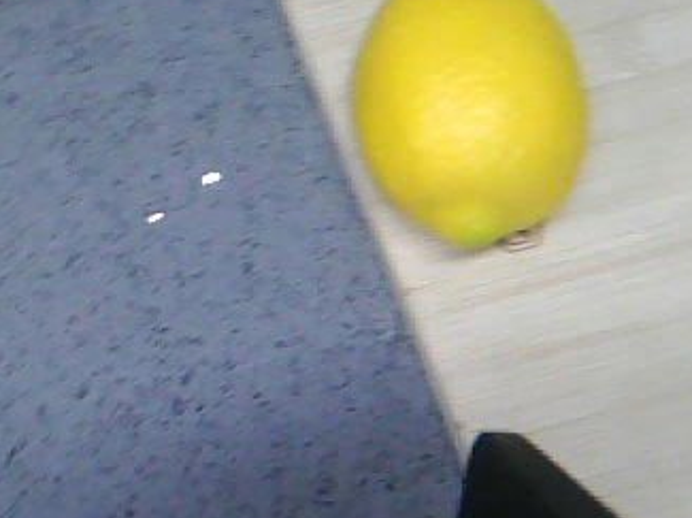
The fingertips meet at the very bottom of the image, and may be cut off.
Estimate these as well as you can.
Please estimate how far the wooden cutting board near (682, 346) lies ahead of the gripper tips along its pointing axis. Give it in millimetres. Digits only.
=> 171
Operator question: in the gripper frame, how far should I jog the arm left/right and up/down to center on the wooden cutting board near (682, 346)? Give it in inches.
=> right by 5.5 and down by 2.9
